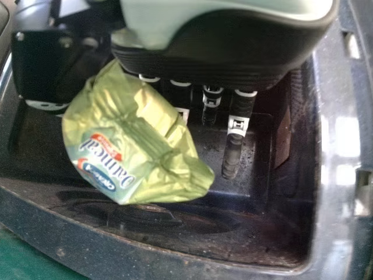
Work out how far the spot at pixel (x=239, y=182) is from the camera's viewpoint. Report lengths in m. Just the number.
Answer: 0.37
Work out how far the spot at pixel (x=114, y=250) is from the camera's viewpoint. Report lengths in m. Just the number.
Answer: 0.10
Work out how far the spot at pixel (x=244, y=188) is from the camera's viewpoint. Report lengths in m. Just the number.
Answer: 0.37
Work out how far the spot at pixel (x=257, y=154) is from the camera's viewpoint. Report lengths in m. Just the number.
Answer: 0.37
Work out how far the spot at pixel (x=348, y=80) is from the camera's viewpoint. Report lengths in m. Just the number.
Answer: 0.10
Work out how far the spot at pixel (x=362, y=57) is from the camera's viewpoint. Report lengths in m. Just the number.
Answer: 0.10
